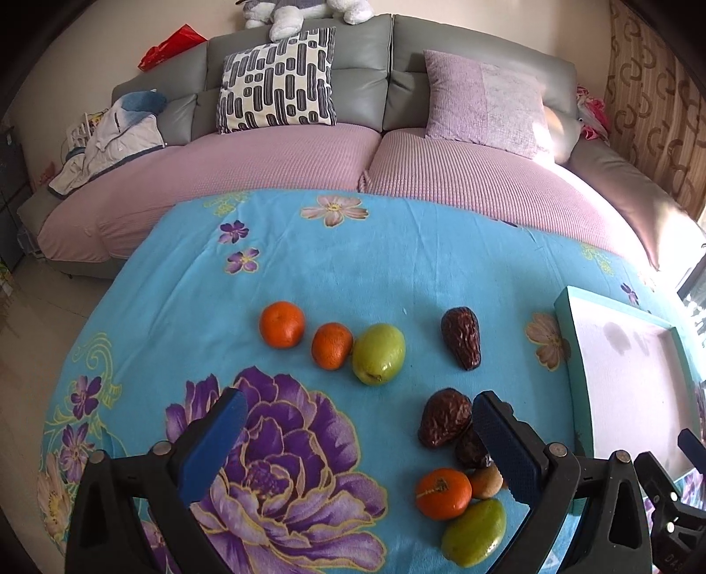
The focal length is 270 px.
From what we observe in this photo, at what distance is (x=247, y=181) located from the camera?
0.443m

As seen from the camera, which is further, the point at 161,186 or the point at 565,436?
the point at 161,186

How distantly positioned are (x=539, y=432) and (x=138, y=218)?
32.10 inches

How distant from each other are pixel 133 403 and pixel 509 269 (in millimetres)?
423

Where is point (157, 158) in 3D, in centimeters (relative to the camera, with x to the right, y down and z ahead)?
(-67.7, -51.8, 62.0)

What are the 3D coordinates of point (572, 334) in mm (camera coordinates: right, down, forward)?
(209, 22, 202)

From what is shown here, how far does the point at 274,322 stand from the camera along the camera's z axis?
20.8 cm

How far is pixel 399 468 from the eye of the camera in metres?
0.162

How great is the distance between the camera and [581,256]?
316 millimetres

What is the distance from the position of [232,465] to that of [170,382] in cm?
9.3

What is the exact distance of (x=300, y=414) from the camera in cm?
18.3

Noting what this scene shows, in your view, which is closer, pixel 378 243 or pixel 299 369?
pixel 299 369

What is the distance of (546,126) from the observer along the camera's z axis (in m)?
0.526

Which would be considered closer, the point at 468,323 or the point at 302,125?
the point at 468,323

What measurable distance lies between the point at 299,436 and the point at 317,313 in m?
0.111

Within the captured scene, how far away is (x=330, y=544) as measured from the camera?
4.97 inches

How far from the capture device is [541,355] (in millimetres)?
219
